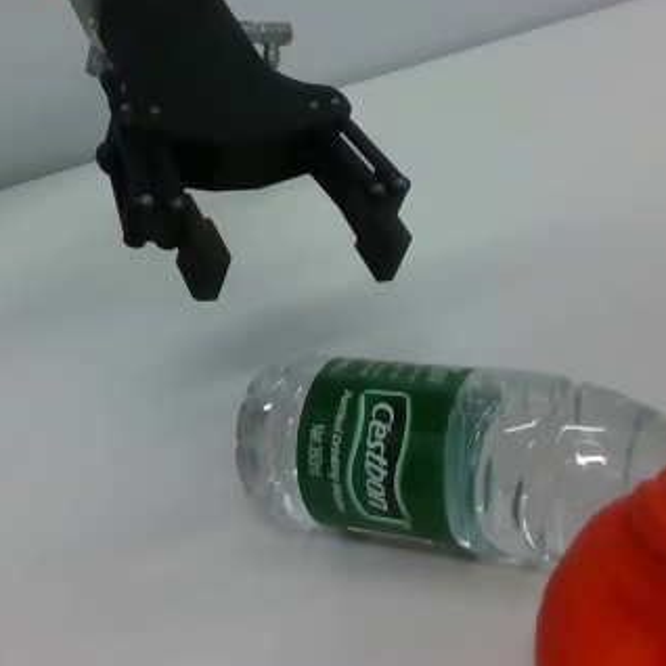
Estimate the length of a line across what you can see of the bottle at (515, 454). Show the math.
Actual size: about 6.1 cm
Edge pixels: (502, 562), (526, 373)
Apparent size = sqrt((526 - 502)^2 + (562 - 373)^2) = 191 px
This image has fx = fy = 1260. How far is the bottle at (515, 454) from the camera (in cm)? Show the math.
Depth = focal length * actual size / apparent size = 1260 * 6.1 / 191 = 40.2 cm
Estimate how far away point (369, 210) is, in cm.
43.3
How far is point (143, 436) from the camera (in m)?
0.548
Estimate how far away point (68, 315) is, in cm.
68.2
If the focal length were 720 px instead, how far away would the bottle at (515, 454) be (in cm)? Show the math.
Depth = focal length * actual size / apparent size = 720 * 6.1 / 191 = 23.0 cm
